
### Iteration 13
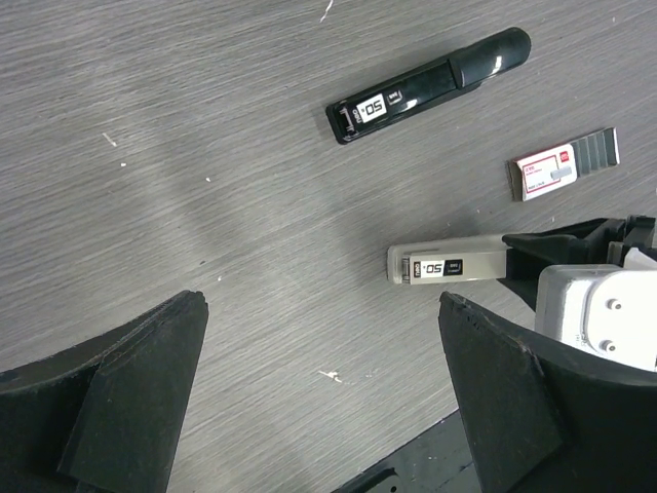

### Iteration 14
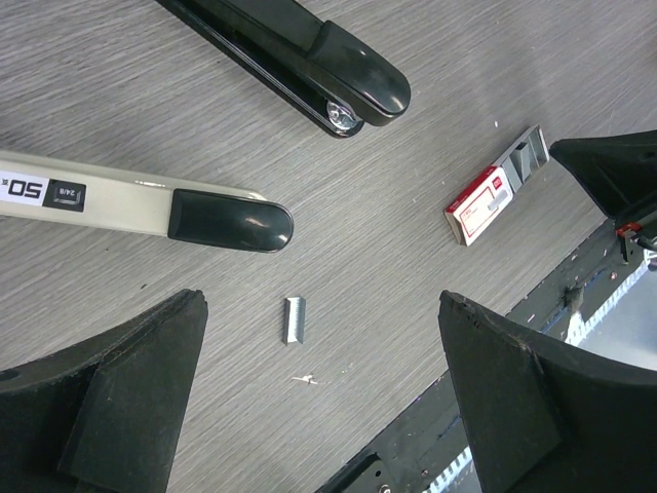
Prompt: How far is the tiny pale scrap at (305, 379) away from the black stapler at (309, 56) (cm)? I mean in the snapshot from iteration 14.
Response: 22.8 cm.

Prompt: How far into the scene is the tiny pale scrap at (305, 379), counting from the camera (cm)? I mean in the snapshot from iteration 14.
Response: 31.4 cm.

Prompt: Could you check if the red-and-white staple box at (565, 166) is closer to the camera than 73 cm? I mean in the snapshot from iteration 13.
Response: Yes.

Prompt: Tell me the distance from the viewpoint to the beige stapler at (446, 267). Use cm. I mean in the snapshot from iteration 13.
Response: 32.3 cm.

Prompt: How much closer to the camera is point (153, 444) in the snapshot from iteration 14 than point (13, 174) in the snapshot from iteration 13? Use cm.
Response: 14.5 cm.

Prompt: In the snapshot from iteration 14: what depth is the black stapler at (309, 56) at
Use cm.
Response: 20.8 cm.

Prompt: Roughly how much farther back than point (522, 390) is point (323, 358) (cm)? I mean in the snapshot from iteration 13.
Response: 24.9 cm.

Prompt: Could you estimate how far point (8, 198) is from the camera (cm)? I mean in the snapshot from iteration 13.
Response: 25.0 cm.

